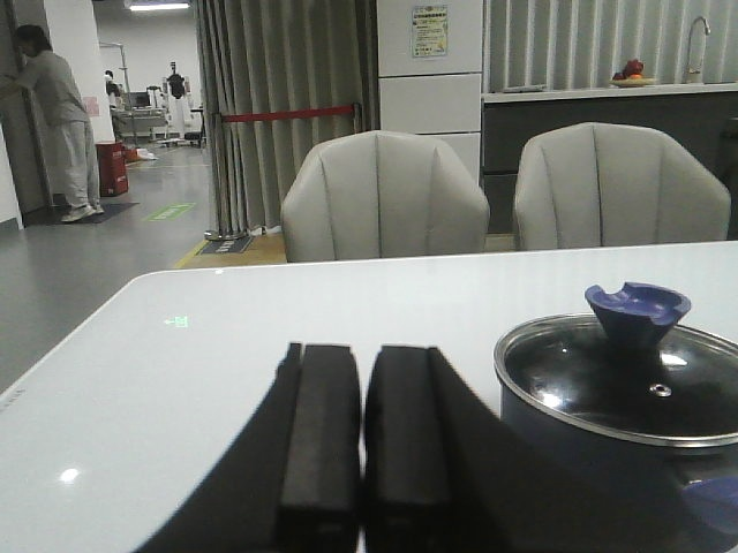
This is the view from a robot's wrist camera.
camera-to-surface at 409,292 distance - 0.78 m.
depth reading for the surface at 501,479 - 0.07 m.
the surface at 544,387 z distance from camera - 0.35 m.
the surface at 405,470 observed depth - 0.08 m.
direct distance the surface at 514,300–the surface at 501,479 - 0.68 m.
